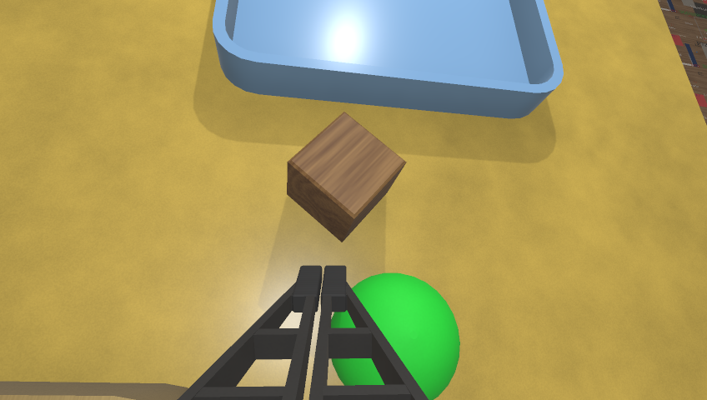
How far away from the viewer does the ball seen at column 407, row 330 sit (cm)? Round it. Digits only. 14
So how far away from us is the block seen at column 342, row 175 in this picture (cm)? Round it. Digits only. 17
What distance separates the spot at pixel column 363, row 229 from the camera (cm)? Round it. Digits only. 21
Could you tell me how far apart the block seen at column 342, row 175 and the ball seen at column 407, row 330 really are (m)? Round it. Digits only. 0.08
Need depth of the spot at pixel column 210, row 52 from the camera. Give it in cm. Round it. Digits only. 24
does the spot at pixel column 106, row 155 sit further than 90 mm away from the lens yes
